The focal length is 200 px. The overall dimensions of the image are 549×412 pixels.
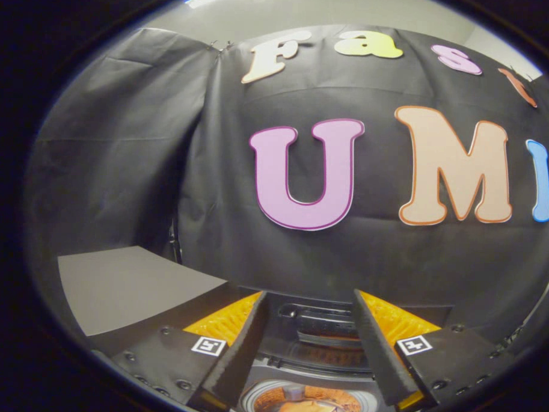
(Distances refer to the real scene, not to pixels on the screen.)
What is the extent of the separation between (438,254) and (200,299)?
19.65 inches

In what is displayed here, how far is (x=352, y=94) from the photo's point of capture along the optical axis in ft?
1.33

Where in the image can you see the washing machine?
[311, 359]

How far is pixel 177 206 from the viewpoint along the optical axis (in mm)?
676

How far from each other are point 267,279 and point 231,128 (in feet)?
1.84

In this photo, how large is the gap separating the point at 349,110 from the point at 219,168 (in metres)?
0.43

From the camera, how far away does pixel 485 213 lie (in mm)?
251

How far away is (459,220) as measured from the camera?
0.948 feet

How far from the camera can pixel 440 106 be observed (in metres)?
0.30

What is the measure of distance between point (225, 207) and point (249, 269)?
0.23 m

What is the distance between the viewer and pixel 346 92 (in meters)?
0.41

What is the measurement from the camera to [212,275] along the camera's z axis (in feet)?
2.09

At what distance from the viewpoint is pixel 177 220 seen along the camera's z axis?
0.68 metres

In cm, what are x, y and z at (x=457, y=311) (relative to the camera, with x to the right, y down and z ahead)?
(47.8, 33.5, 27.6)

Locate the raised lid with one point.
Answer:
[325,323]

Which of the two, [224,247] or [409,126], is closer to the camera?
[409,126]

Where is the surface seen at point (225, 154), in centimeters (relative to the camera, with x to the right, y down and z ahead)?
(-16.6, -19.1, 61.0)

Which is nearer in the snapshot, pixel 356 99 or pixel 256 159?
pixel 356 99

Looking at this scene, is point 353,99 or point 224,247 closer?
point 353,99
